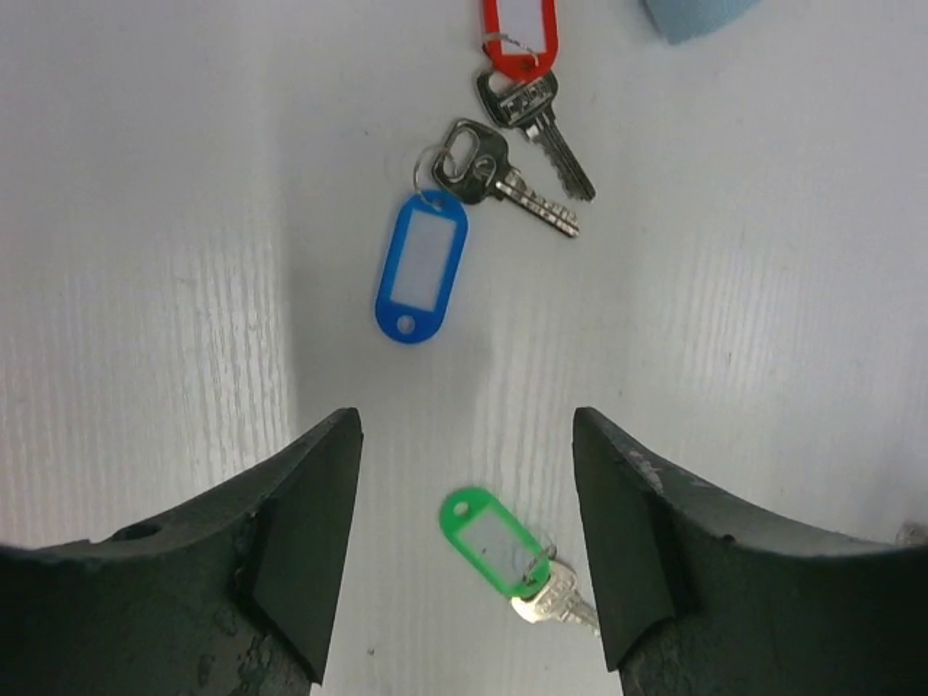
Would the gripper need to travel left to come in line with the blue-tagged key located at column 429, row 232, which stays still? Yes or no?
Yes.
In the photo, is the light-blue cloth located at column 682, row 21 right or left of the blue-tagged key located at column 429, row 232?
Right.
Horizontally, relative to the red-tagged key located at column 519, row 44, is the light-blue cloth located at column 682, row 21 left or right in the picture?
Right.
